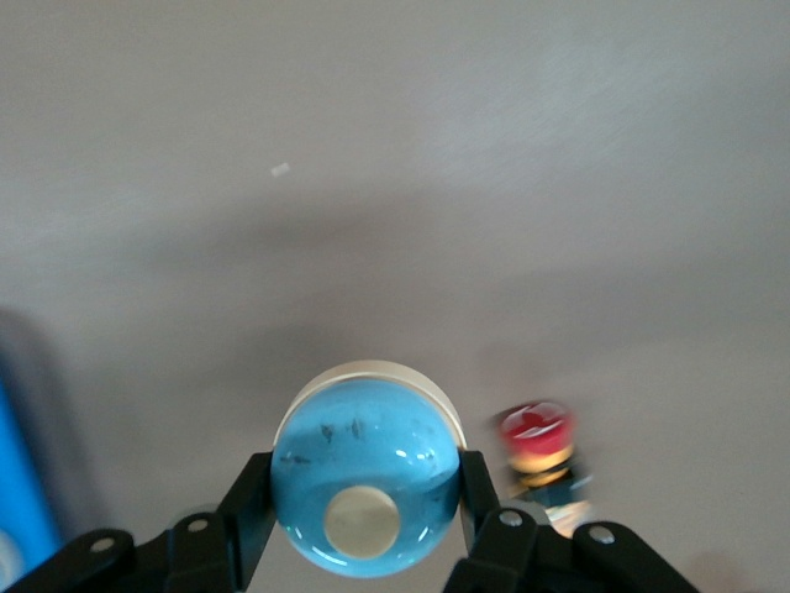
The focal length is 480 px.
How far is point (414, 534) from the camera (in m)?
0.132
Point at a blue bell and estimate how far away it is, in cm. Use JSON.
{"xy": [365, 488], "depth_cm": 12.8}
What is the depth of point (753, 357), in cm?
27.8
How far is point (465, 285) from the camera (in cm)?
27.5
